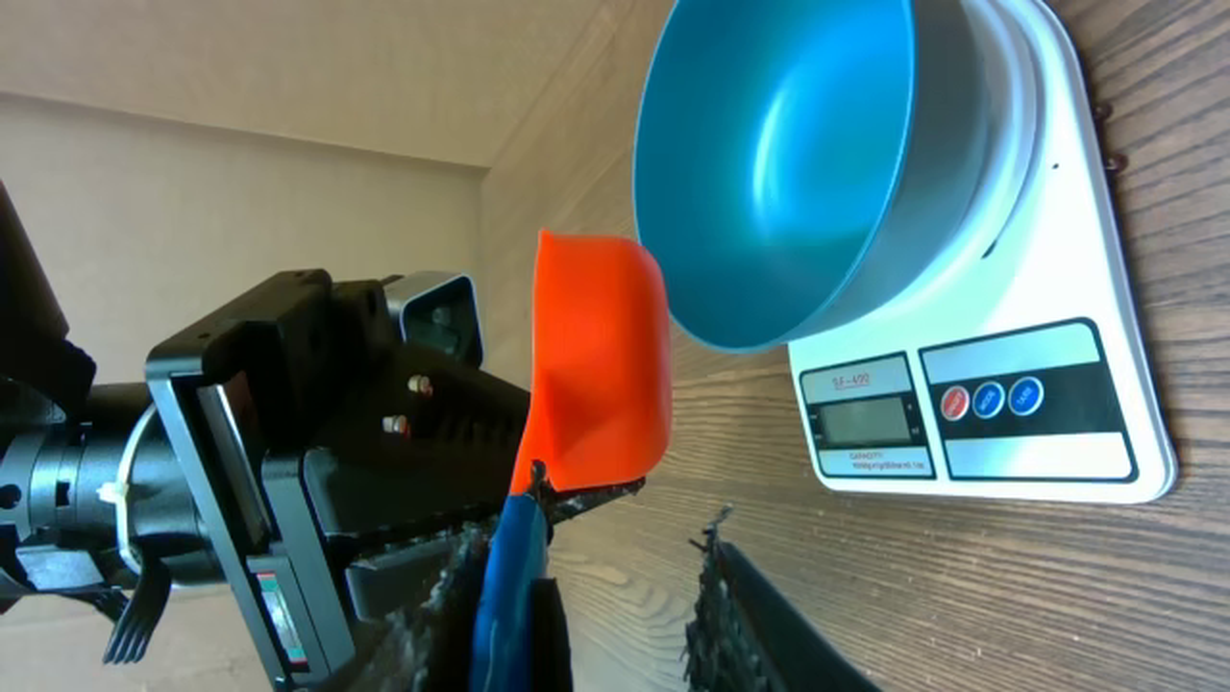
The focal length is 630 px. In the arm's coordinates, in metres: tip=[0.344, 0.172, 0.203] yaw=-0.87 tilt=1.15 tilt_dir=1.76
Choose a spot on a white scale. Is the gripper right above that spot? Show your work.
White scale: at (975, 393)
Where the gripper would land: (1228, 470)
Offset right in the picture: about -0.067 m
Offset up in the picture: about 0.021 m
Picture right, in the arm's axes = (cos(yaw), sin(yaw)) = (cos(-0.87), sin(-0.87)) = (0.645, -0.764)
Picture up, in the arm's axes = (-sin(yaw), cos(yaw)) = (0.764, 0.645)
Move = offset right * picture right + offset up * picture up = -0.067 * (0.645, -0.764) + 0.021 * (0.764, 0.645) = (-0.027, 0.065) m
New position = tip + move = (0.344, 0.172) + (-0.027, 0.065) = (0.317, 0.237) m
Length of the move = sqrt((-0.027)^2 + 0.065^2) = 0.070 m
Lined up (within 0.02 m)? 0.070 >= 0.02, so no
